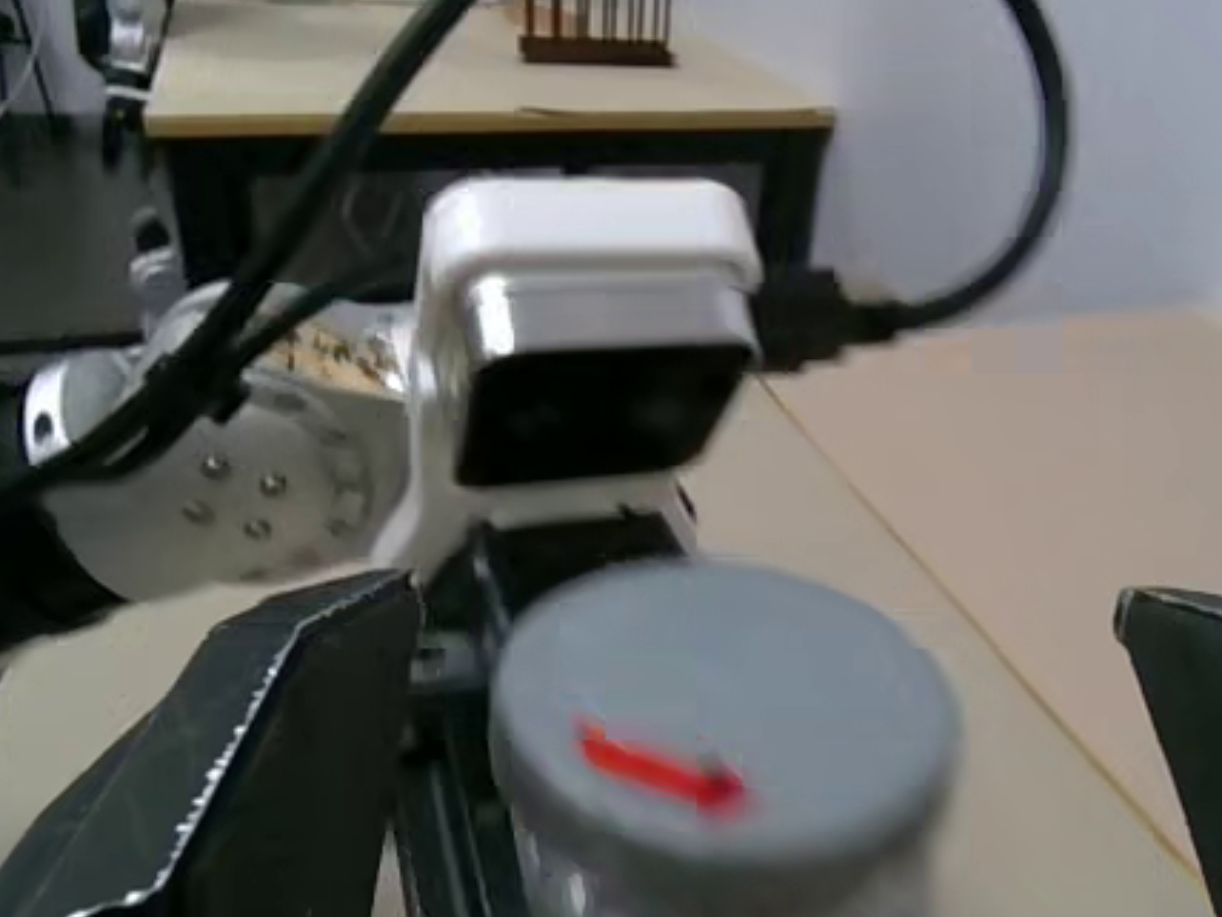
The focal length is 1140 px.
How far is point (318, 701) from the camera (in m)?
0.076
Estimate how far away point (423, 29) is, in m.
0.159
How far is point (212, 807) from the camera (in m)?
0.063
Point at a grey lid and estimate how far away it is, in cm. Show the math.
Location: (700, 669)
Edges: (491, 701), (954, 756)
Size in the image = sqrt((954 - 491)^2 + (756 - 701)^2) = 466 px
Actual size ≈ 4.5 cm
Depth = focal length * actual size / size in the image = 1140 * 4.5 / 466 = 11.0 cm
